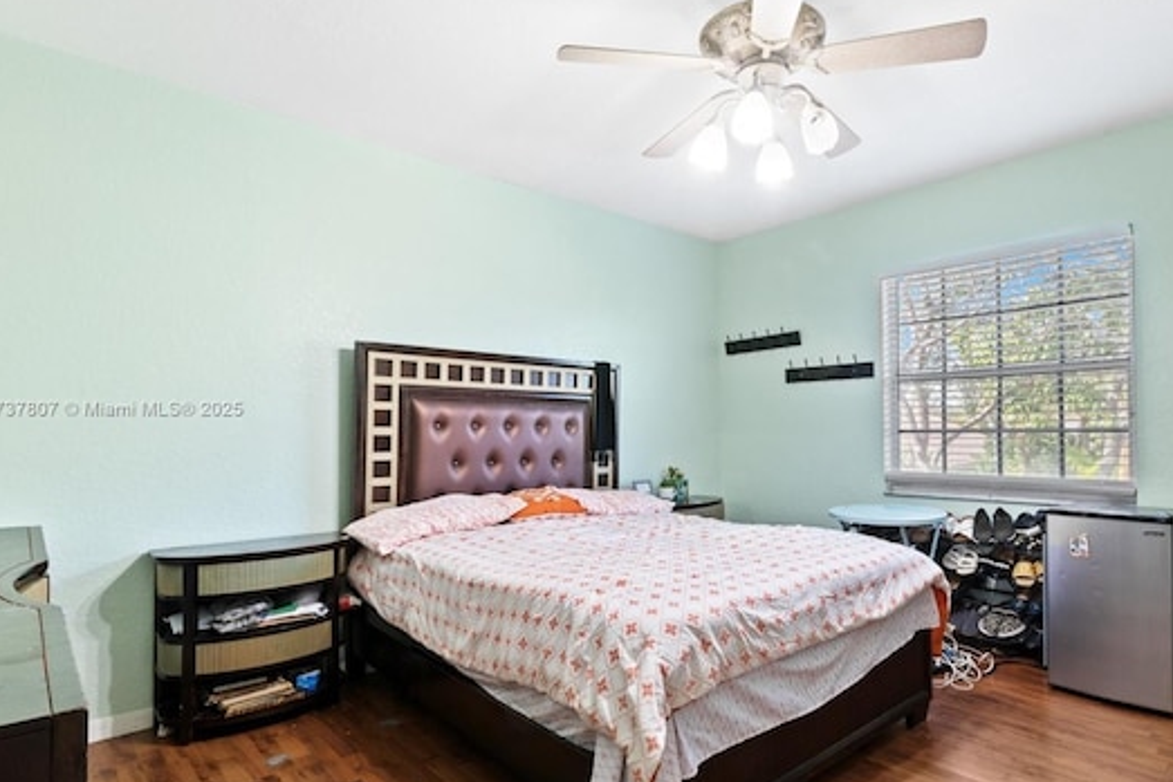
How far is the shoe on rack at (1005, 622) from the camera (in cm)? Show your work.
Edges: (978, 619), (1026, 629)
Real size ≈ 26.4 cm
Size in the image = √((1026 − 978)² + (629 − 619)²) = 49 px
Focal length ≈ 630 px
Distance = focal length × real size / size in the image = 630 × 26.4 / 49 = 339.4 cm
